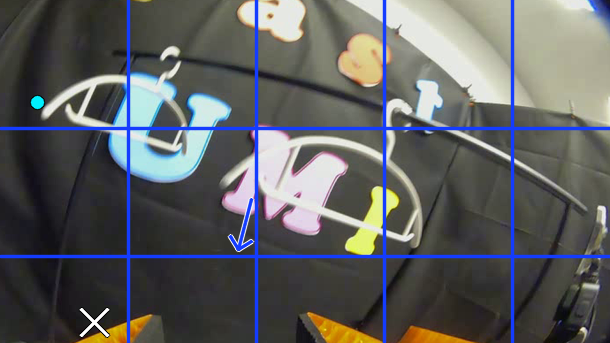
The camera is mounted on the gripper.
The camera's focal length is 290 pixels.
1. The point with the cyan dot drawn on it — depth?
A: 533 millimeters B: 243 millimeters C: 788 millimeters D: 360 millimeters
A
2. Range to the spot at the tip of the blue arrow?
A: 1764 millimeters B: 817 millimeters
B
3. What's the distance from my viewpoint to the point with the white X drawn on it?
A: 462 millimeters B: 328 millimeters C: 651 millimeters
C
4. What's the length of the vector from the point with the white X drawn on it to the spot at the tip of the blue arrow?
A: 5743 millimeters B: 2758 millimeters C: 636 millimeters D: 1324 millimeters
C
